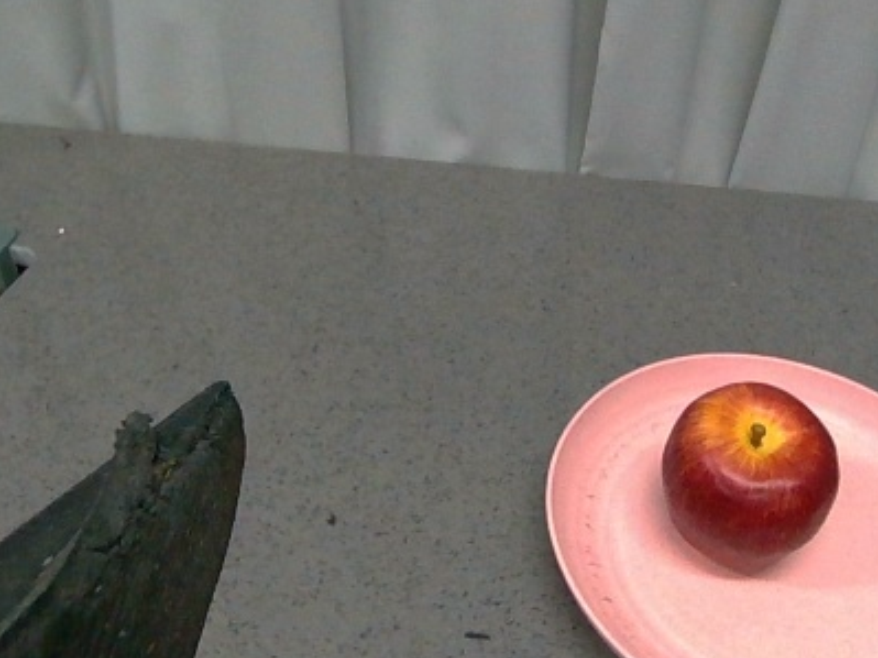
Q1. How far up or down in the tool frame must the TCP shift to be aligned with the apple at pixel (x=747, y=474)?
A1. Shift 20.9 centimetres down.

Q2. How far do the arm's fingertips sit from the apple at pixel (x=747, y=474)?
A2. My estimate: 30.7 centimetres.

